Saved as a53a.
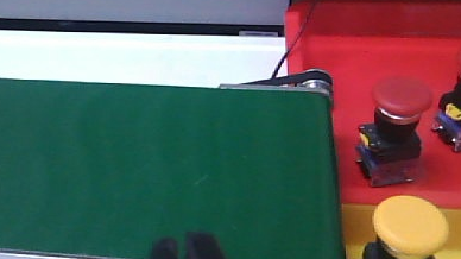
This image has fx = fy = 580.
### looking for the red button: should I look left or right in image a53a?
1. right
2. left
1

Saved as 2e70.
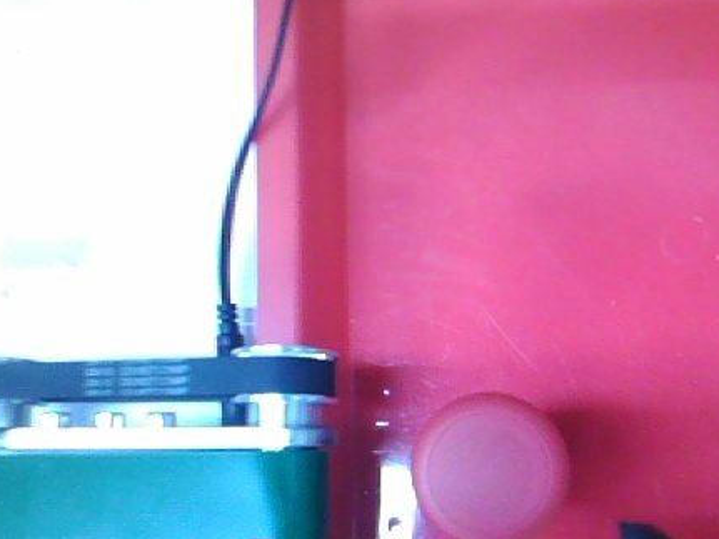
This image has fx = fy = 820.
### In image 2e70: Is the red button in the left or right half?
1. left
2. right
2

